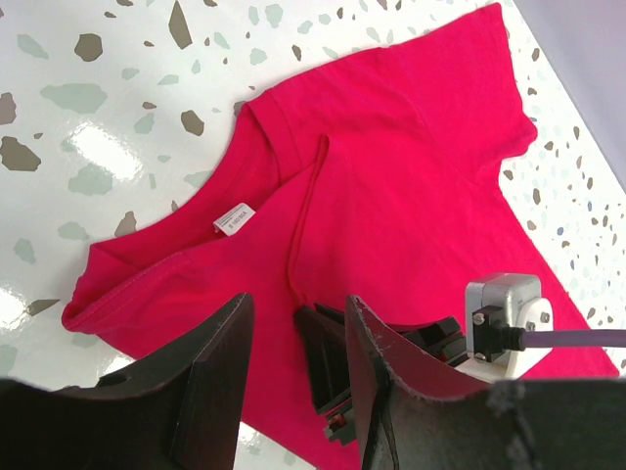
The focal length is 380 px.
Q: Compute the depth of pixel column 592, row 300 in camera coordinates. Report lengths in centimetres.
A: 55.1 cm.
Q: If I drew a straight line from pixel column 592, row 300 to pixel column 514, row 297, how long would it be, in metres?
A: 0.485 m.
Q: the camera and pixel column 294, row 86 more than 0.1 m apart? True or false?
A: True.
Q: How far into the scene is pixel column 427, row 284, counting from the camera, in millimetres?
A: 389 mm.
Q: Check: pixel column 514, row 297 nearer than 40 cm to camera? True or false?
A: True.
